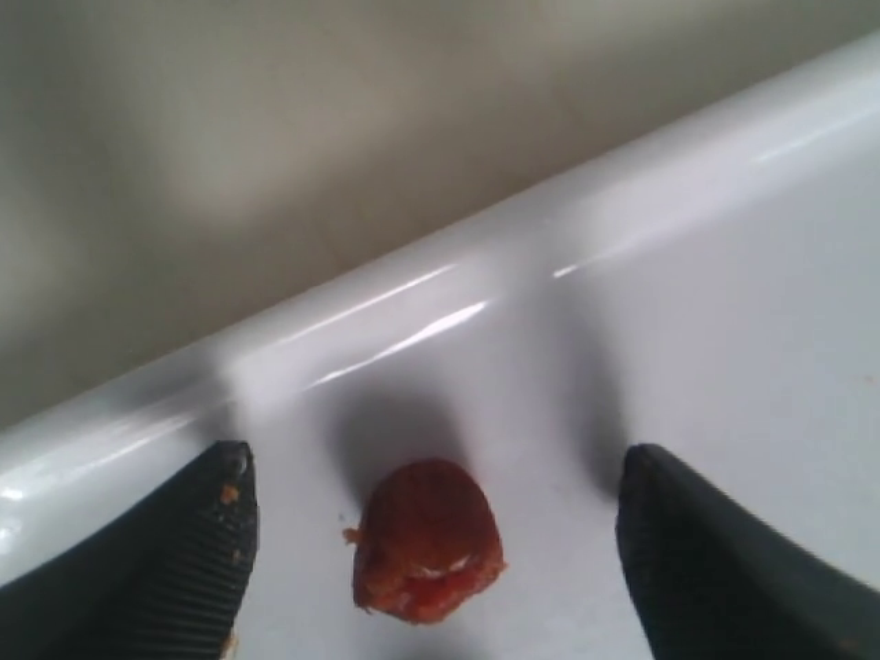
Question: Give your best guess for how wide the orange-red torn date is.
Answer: I'd say 0.027 metres.

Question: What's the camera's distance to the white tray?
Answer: 0.128 metres, roughly.

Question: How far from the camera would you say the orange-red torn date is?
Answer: About 0.111 metres from the camera.

